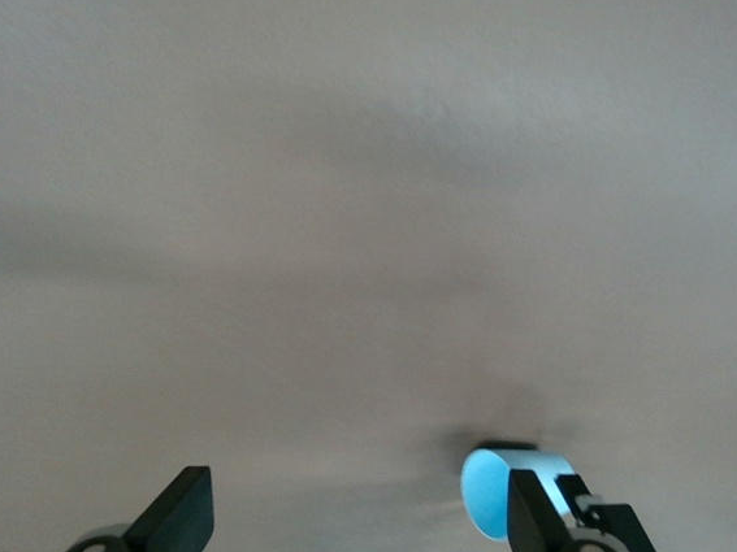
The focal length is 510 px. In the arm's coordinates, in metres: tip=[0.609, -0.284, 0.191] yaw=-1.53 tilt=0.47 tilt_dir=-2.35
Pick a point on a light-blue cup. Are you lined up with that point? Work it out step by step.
Light-blue cup: pixel (486, 468)
Where the gripper would land: (278, 292)
Gap right in the picture ~ 0.159 m
Gap up in the picture ~ -0.188 m
Picture right, in the arm's axes = (cos(yaw), sin(yaw)) = (cos(-1.53), sin(-1.53)) = (0.041, -0.999)
Picture up, in the arm's axes = (-sin(yaw), cos(yaw)) = (0.999, 0.041)
Move = gap right * picture right + gap up * picture up = 0.159 * (0.041, -0.999) + (-0.188) * (0.999, 0.041) = (-0.181, -0.167) m
Target = tip + move = (0.609, -0.284) + (-0.181, -0.167) = (0.428, -0.451) m
Distance to move = sqrt((-0.181)**2 + (-0.167)**2) = 0.246 m
Lined up (within 0.02 m)? 0.246 >= 0.02, so no
